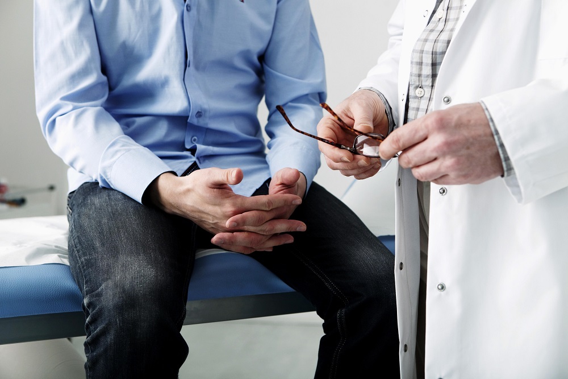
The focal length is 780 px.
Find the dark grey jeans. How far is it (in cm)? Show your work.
Pixel: (161, 269)
Edge pixels: (72, 271), (392, 296)
Size in pixels = sqrt((392 - 72)^2 + (296 - 271)^2) = 321 px
Actual size: about 44.0 cm
Depth = focal length * actual size / size in pixels = 780 * 44.0 / 321 = 106.9 cm
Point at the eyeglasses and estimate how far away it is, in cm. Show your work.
Pixel: (359, 143)
Edge pixels: (276, 108), (378, 148)
Size in pixels = sqrt((378 - 276)^2 + (148 - 108)^2) = 110 px
Actual size: about 13.6 cm
Depth = focal length * actual size / size in pixels = 780 * 13.6 / 110 = 96.4 cm
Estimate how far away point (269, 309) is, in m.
1.213
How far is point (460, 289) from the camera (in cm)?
91.5
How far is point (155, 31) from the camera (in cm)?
119.1
